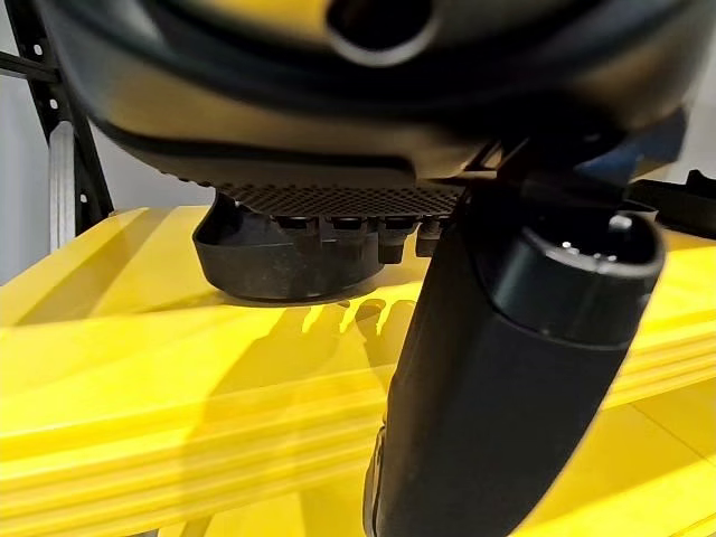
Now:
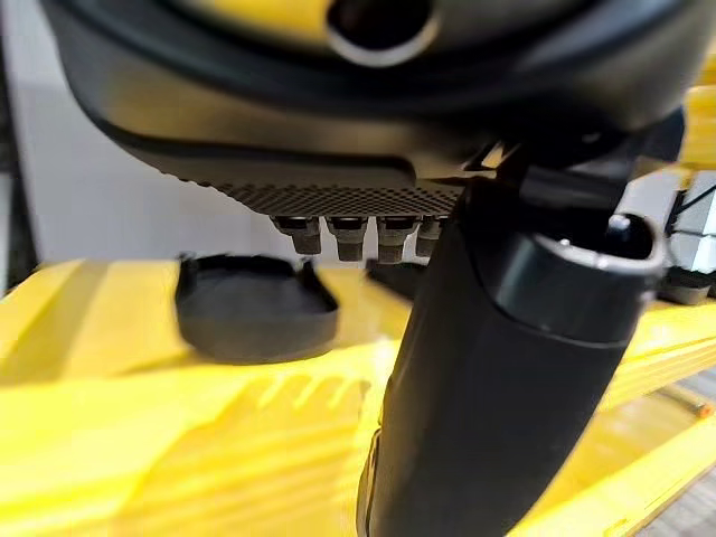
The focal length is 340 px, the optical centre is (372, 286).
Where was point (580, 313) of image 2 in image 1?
on the gripper
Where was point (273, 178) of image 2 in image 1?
on the gripper
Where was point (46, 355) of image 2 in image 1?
[87, 292]
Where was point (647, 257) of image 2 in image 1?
on the gripper
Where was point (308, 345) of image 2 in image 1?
[350, 282]
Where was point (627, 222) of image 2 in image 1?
on the gripper
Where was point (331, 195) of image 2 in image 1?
on the gripper
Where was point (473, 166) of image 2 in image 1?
on the gripper
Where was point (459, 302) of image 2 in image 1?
on the gripper
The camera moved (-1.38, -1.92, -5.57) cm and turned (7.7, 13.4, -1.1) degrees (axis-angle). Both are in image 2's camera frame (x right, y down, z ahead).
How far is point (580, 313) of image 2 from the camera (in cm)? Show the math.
In image 1: it moves with the camera, so can't triangulate
Depth ≈ 6.2 cm
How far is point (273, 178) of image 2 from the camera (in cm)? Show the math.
In image 1: it moves with the camera, so can't triangulate
Depth ≈ 7.2 cm
